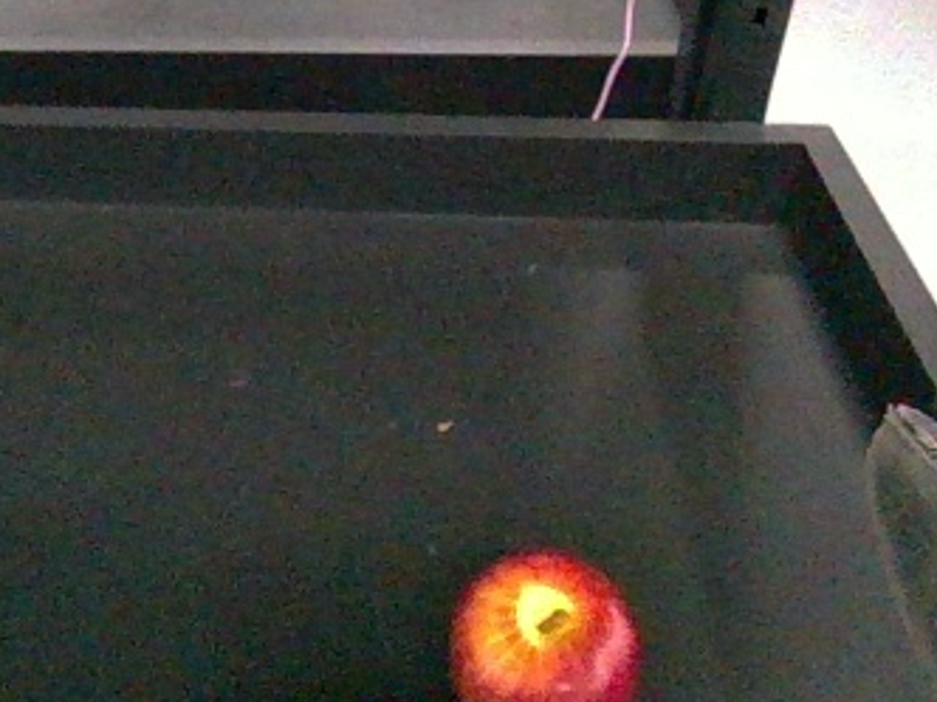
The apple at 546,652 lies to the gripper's right.
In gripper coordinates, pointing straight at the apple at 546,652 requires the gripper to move down.
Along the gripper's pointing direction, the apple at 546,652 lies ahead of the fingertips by 22.5 centimeters.
